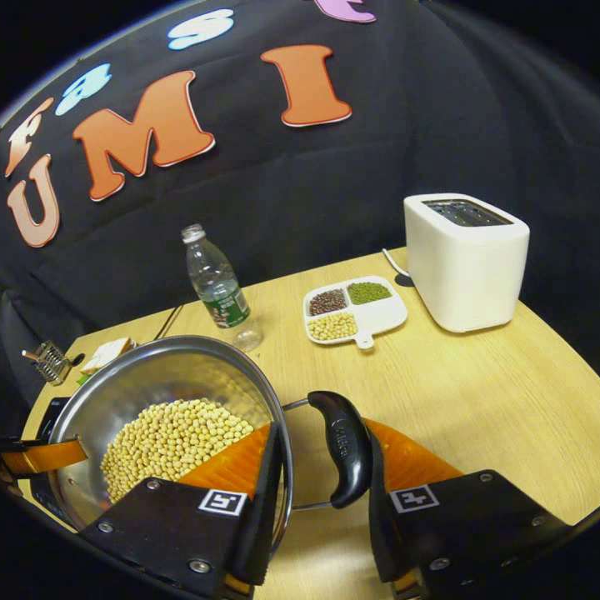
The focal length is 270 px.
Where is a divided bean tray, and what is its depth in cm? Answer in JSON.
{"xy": [354, 304], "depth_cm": 42.0}
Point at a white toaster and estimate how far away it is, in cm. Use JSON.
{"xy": [467, 258], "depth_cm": 25.7}
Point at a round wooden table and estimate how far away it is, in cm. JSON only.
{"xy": [488, 401], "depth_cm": 23.2}
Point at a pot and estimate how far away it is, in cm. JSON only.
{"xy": [154, 383], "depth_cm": 21.5}
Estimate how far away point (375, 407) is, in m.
0.271
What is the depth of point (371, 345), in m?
0.334
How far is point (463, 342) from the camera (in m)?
0.317
